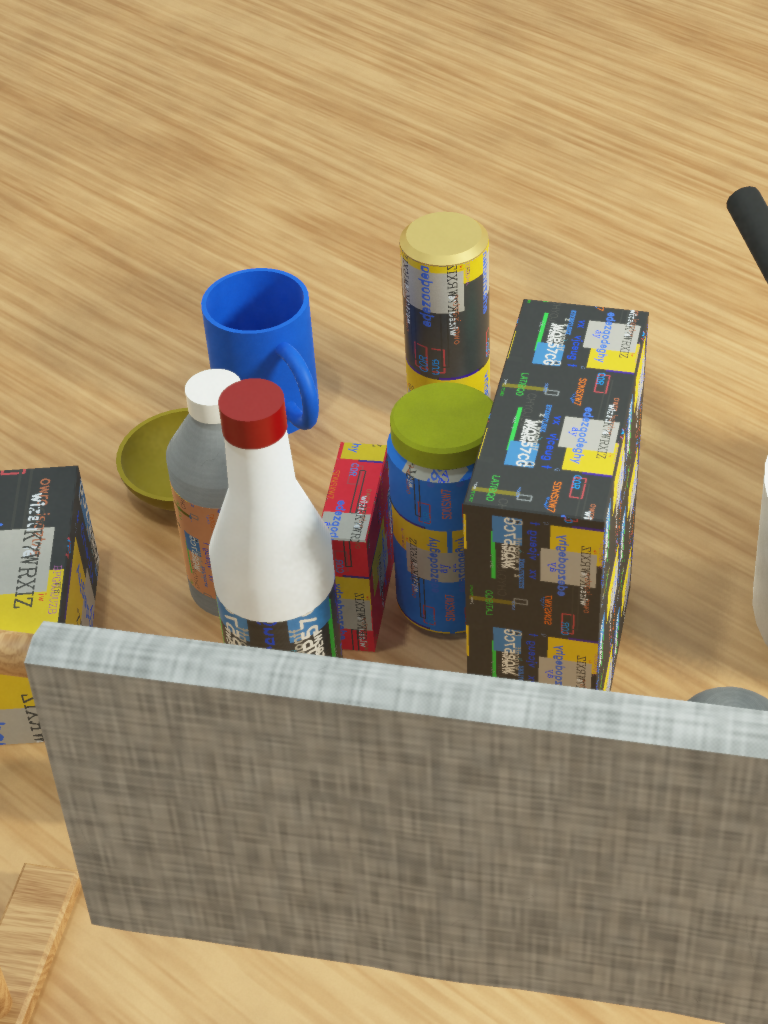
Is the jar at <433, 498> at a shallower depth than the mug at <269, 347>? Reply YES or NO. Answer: YES.
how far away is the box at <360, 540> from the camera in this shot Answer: 93.9cm.
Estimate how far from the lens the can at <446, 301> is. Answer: 105.9cm.
